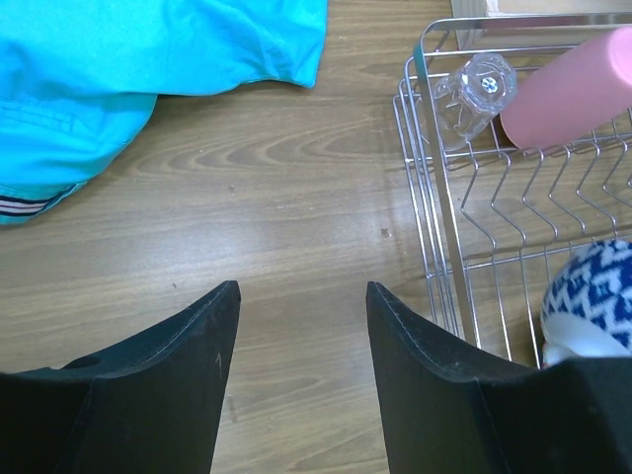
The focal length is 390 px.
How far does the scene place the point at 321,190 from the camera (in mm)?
367

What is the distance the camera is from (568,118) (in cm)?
32.4

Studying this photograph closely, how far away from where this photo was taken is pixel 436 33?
407 mm

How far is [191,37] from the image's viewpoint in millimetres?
281

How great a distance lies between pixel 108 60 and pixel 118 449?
266 millimetres

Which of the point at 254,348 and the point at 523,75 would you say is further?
the point at 523,75

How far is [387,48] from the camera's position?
394mm

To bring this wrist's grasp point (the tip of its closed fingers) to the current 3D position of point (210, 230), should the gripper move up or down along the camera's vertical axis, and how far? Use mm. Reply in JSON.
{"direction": "up", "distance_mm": 29}

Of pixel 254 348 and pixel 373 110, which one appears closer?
pixel 254 348

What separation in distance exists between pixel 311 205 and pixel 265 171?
0.053 metres

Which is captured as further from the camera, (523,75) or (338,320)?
(523,75)

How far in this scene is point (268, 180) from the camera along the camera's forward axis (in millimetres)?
358

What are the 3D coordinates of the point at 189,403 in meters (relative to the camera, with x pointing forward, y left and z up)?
(0.092, 0.031, -0.039)

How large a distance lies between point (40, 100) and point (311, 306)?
26.4 centimetres

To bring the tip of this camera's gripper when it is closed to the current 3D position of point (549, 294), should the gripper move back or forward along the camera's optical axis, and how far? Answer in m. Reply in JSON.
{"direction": "forward", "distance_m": 0.085}

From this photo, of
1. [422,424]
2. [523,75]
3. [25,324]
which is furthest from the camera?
[523,75]

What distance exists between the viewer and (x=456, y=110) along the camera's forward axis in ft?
1.052

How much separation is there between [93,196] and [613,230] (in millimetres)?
533

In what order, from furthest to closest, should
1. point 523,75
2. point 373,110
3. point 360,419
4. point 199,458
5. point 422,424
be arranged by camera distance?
point 523,75 > point 373,110 > point 360,419 > point 199,458 > point 422,424

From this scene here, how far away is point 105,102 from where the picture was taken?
0.906ft

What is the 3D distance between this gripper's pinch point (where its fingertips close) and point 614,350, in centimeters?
17.6

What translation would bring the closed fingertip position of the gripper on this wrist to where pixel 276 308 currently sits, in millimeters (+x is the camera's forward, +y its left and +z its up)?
(201, 31, -42)

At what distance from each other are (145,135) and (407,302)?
0.286 m

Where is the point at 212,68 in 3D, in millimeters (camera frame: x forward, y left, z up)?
(307, 84, 138)

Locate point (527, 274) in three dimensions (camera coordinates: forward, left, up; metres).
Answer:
(0.405, -0.221, -0.034)

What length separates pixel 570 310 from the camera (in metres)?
0.222

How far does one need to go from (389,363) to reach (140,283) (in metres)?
0.283
